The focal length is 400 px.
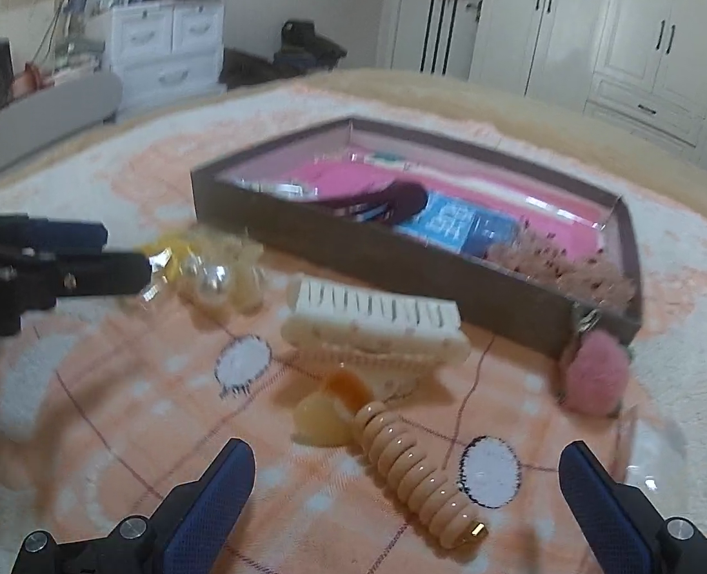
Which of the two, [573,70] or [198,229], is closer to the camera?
[198,229]

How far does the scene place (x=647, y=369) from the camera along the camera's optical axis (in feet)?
0.571

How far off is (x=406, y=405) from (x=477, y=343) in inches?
2.24

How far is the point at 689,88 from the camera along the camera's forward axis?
1.556 meters

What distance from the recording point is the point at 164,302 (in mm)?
197

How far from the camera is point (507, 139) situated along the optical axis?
533mm

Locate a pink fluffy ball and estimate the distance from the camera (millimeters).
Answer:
[596,378], 143 millimeters

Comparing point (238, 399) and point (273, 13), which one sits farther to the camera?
point (273, 13)

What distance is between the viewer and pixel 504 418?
15.1 cm

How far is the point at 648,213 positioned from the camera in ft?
1.245

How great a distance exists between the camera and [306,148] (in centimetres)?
37.5

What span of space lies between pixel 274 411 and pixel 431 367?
0.066 metres

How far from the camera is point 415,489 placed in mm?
113

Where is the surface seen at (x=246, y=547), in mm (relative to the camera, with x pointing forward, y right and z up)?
(100, -36, -78)

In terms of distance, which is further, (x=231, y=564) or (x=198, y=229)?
(x=198, y=229)

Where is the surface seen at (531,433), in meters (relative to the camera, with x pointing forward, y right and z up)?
(0.144, 0.073, -0.060)

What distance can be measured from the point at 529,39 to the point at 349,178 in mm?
2514

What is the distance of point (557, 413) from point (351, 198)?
0.570ft

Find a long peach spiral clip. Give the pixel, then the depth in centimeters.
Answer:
[418,475], 11.5 centimeters
